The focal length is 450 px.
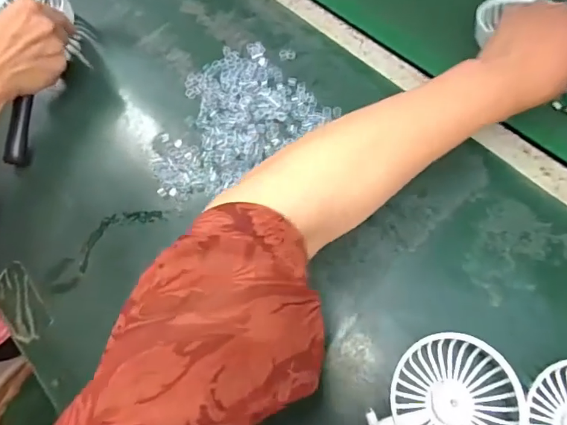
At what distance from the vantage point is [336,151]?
28.9 centimetres

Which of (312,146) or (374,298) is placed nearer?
(312,146)

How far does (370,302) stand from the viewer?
386 millimetres

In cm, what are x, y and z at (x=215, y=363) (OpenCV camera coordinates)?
(-2.8, 6.4, 20.9)

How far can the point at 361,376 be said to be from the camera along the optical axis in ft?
1.22

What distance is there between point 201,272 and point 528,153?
13.06 inches

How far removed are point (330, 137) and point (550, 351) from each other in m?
0.24

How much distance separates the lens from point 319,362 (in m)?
0.27

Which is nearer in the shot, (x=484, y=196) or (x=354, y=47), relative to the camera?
(x=484, y=196)

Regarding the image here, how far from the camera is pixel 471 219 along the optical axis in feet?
1.29

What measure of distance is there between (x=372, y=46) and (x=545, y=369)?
34.5 cm

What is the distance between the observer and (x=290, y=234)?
10.62 inches

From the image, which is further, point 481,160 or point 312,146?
point 481,160

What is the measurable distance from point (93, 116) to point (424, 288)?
14.91 inches

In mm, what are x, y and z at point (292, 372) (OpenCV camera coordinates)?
(6, 78, 234)

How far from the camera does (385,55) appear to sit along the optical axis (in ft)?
1.54

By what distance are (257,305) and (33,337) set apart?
28.4cm

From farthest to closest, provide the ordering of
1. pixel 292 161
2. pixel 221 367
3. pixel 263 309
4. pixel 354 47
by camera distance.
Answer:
1. pixel 354 47
2. pixel 292 161
3. pixel 263 309
4. pixel 221 367

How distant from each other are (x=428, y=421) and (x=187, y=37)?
0.45 meters

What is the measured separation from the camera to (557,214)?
1.248 ft

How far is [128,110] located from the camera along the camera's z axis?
1.615 feet

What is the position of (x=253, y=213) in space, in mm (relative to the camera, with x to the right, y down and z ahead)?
(-16, 0, 261)

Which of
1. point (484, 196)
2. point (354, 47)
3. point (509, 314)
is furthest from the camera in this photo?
point (354, 47)
